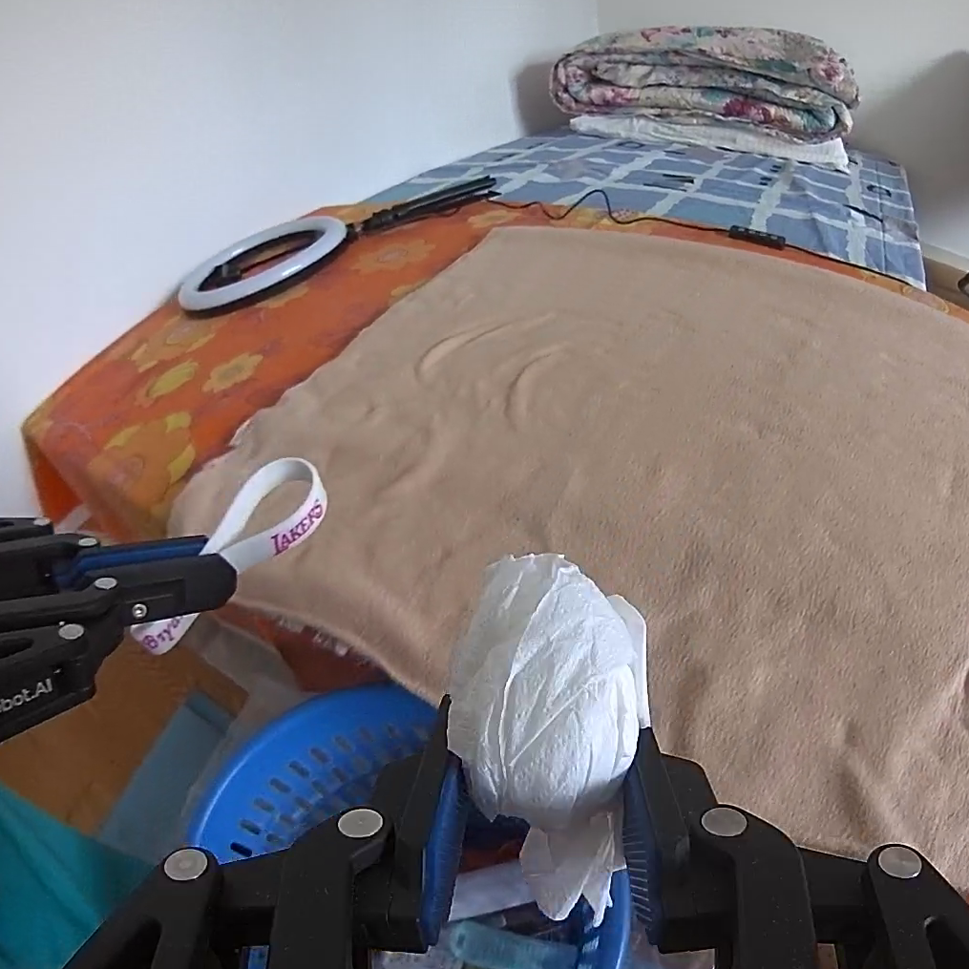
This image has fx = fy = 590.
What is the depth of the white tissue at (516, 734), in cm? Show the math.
Real size ≈ 3.4 cm
Edge pixels: (448, 731), (636, 741)
Apparent size = √((636 − 448)² + (741 − 731)²) = 188 px
Distance from the camera = focal length × real size / apparent size = 590 × 3.4 / 188 = 10.7 cm
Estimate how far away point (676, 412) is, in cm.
36.4
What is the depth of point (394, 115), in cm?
88.8
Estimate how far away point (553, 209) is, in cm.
67.5
